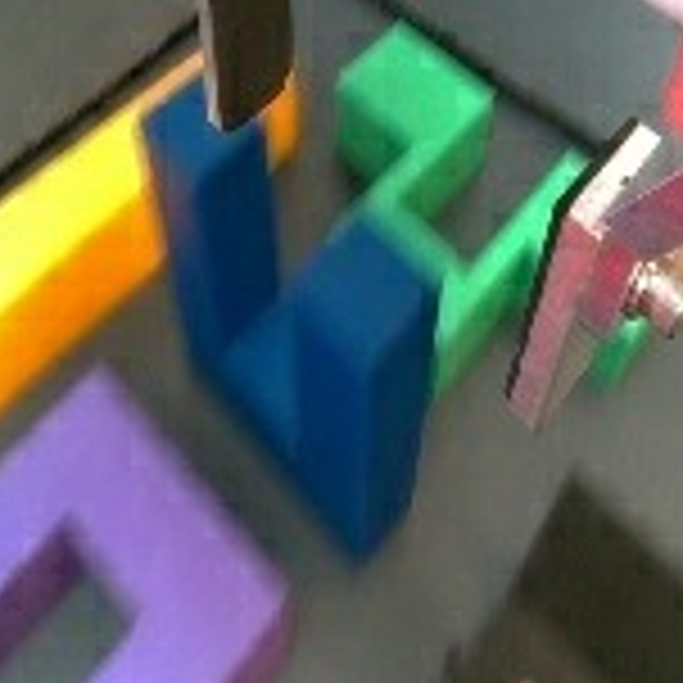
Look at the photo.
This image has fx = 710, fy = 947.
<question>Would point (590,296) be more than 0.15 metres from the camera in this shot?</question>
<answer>no</answer>
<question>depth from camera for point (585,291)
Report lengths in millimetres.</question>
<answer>about 118 millimetres</answer>
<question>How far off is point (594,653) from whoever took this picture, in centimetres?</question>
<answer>about 23.4 centimetres</answer>
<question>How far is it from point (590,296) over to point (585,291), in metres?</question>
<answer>about 0.001 metres</answer>
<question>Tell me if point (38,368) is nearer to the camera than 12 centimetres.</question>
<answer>no</answer>
